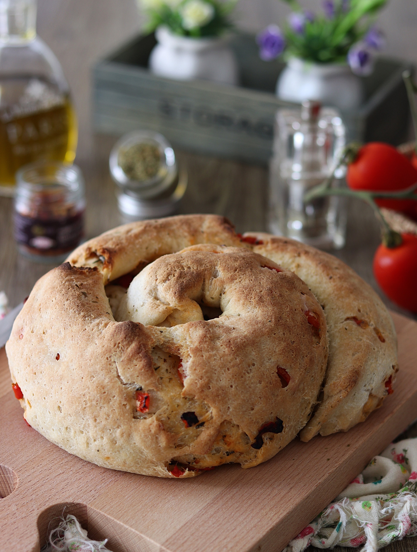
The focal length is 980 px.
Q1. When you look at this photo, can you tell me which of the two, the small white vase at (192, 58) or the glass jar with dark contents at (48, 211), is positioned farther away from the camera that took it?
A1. The small white vase.

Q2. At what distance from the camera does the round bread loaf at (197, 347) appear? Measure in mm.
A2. 538 millimeters.

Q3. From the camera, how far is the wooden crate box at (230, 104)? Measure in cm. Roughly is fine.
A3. 85 centimeters.

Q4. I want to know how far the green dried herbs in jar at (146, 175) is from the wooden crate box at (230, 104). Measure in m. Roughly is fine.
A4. 0.11 meters.

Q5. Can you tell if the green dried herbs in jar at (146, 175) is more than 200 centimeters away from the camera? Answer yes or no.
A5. No.

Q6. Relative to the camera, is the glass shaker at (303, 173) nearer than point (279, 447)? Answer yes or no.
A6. No.

